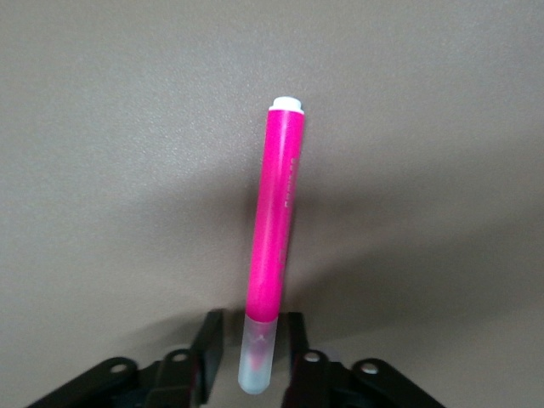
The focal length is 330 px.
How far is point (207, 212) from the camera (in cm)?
14.6
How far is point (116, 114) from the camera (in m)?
0.139
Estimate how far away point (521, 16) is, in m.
0.139
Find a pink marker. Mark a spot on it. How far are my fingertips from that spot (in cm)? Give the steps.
Where the fingertips would meet: pixel (253, 332), depth ≈ 16.4 cm
Pink marker: pixel (286, 115), depth ≈ 12.8 cm
Ahead = object depth - fingertip depth = 12.8 - 16.4 = -3.6 cm
Right of the fingertips ≈ 1.5 cm
Down from the fingertips ≈ -9.8 cm
Total distance = sqrt(ahead^2 + right^2 + down^2) = sqrt((-3.6)^2 + 1.5^2 + (-9.8)^2) = 10.5 cm
